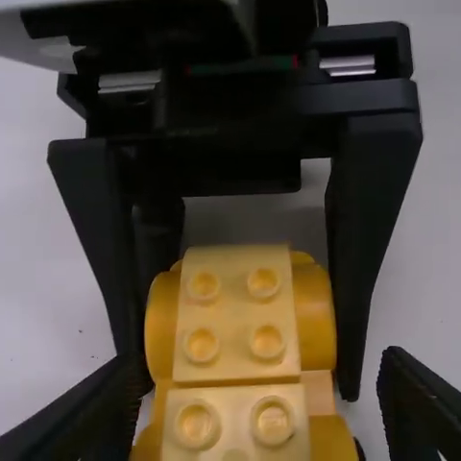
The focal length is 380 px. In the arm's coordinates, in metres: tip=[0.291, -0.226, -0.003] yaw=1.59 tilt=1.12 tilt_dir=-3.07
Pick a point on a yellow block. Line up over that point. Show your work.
Yellow block: pixel (241, 423)
Where the gripper would land: (260, 370)
Error right in the picture ≈ -0.004 m
Error up in the picture ≈ -0.013 m
Picture right, in the arm's axes = (cos(yaw), sin(yaw)) = (cos(1.59), sin(1.59)) = (-0.019, 1.000)
Picture up, in the arm's axes = (-sin(yaw), cos(yaw)) = (-1.000, -0.019)
Move = error right * picture right + error up * picture up = -0.004 * (-0.019, 1.000) + (-0.013) * (-1.000, -0.019) = (0.013, -0.004) m
New position = tip + move = (0.291, -0.226) + (0.013, -0.004) = (0.304, -0.230) m
Distance to move = sqrt(0.013^2 + (-0.004)^2) = 0.014 m
Lined up before moving (within 0.02 m)? 0.014 < 0.02, so yes
